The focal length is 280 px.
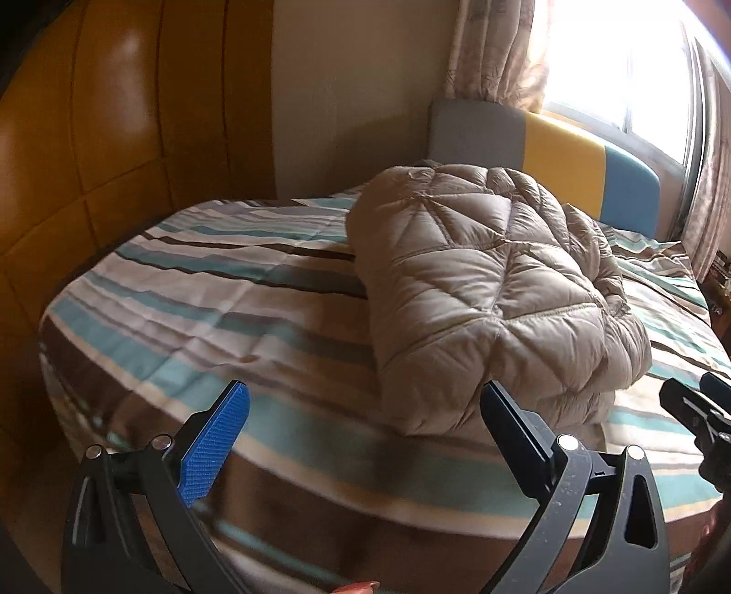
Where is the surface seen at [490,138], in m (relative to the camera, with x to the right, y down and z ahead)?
(0.469, -0.628, 0.853)

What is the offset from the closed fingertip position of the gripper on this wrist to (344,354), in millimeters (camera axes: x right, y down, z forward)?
(-20, 12, 134)

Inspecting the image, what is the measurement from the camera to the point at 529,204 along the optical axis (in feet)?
0.86

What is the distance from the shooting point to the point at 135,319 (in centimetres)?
29.4

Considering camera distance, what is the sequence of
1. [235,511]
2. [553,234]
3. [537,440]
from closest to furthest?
1. [537,440]
2. [235,511]
3. [553,234]

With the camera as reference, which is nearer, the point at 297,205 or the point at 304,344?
the point at 304,344

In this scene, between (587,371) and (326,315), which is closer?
(587,371)

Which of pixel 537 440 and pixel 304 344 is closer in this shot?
pixel 537 440

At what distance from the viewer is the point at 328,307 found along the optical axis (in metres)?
0.32

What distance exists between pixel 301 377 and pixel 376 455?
95 mm

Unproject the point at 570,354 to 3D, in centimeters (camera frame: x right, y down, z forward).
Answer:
(13.1, 3.2, 14.5)

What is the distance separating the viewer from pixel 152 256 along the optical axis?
432mm

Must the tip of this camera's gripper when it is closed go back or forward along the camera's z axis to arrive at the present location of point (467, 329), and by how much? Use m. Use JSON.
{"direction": "forward", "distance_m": 0.035}

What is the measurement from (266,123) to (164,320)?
60.40 inches

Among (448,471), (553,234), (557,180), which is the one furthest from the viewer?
(557,180)

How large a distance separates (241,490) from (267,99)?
1783mm

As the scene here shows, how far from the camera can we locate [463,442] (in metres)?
0.19

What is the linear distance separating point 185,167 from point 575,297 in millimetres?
1368

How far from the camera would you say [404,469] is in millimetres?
176

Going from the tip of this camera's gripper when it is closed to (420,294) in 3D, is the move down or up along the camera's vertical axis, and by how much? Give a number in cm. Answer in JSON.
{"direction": "up", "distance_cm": 4.2}

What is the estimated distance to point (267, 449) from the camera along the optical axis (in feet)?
0.59

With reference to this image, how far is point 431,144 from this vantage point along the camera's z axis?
3.068 ft

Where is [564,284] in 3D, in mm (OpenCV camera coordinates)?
(153, -16, 178)

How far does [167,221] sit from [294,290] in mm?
489

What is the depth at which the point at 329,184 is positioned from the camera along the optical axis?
5.005 ft

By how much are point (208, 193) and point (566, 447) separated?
1.48 meters

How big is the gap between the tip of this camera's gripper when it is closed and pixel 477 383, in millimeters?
73
